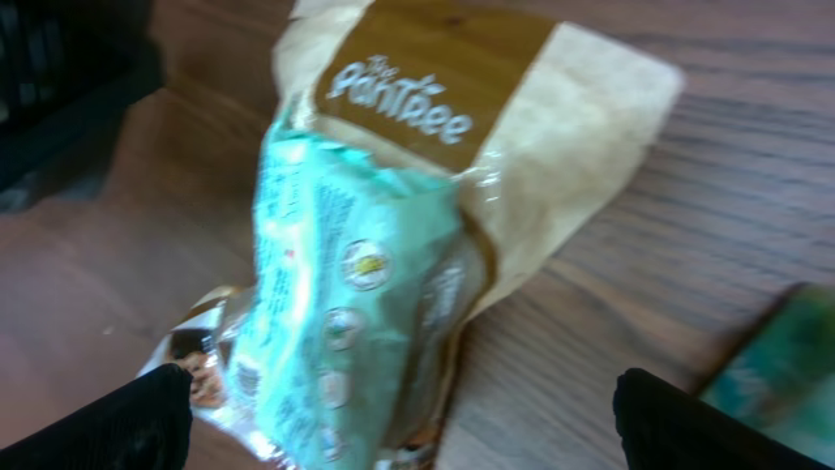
direction to move the small green packet at (x=773, y=389) to reach the teal packet at (x=358, y=221), left or right: left
The way the teal packet at (x=358, y=221) must go, vertically in the frame, to land at the small green packet at (x=773, y=389) is down.
